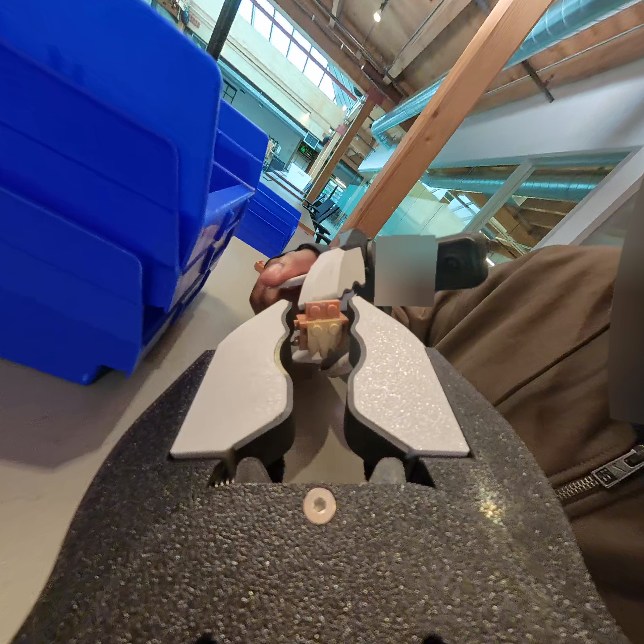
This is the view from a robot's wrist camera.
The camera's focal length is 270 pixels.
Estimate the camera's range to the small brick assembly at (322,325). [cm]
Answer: 12.0 centimetres
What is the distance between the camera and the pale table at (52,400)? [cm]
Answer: 14.7 centimetres
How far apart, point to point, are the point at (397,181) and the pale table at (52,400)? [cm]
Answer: 172.8 centimetres
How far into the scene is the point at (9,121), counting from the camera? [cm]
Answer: 9.4 centimetres
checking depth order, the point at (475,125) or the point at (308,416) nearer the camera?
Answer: the point at (308,416)
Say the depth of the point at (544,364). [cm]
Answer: 25.1 centimetres
